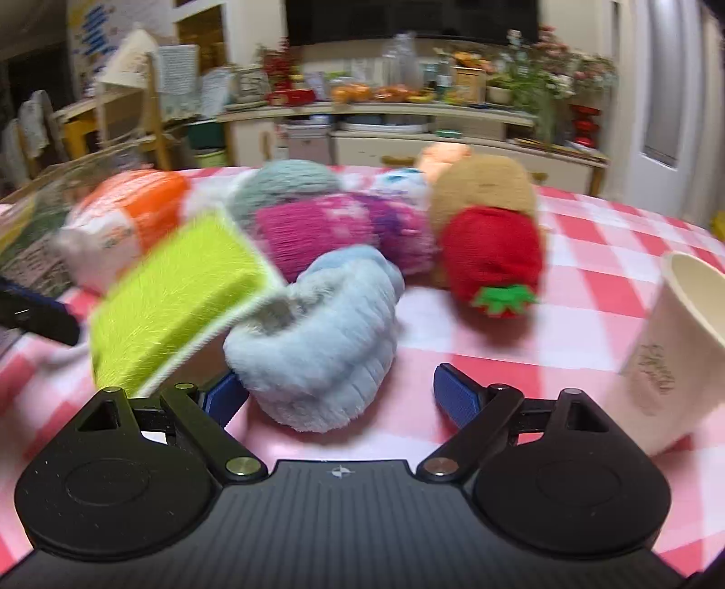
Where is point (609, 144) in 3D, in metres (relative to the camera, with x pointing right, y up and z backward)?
(1.010, 0.541, -0.893)

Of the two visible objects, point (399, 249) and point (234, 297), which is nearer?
point (234, 297)

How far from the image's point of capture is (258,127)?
1.323 m

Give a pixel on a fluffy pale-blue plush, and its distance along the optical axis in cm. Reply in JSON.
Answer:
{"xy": [316, 344], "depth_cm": 12.4}

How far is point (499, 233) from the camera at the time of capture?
0.174 meters

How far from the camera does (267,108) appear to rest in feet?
4.143

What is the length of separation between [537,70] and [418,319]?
1356 mm

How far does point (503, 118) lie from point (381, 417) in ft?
4.037

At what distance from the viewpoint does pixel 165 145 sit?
138.1 centimetres

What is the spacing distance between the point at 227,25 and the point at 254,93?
503 millimetres

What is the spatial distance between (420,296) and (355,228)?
0.076 metres

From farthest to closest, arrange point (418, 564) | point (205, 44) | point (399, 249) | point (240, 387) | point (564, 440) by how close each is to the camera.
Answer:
1. point (205, 44)
2. point (399, 249)
3. point (240, 387)
4. point (564, 440)
5. point (418, 564)

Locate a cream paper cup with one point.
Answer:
(679, 353)

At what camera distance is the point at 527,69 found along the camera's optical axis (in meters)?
0.985

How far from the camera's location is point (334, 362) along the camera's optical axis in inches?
4.89

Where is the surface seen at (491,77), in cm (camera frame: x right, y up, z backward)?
(60.1, 84.9, -108.0)

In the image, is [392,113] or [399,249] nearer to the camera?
[399,249]

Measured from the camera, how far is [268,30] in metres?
1.268

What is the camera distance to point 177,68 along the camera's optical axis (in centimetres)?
122.0
